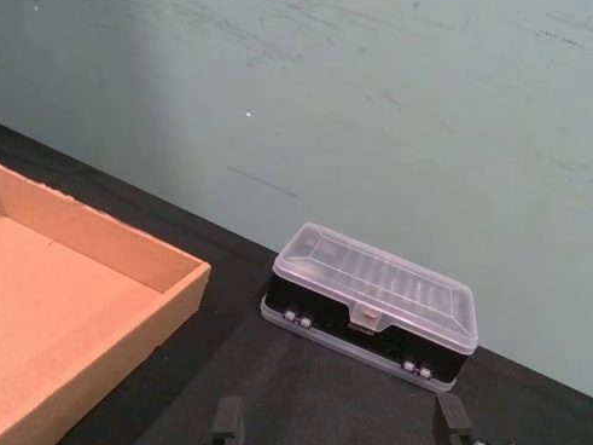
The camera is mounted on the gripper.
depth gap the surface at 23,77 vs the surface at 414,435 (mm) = 543
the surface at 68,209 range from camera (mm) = 349
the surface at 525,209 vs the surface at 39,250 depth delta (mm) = 265
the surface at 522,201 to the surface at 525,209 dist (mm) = 12
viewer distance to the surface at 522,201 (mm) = 609
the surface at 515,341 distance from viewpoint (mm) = 669
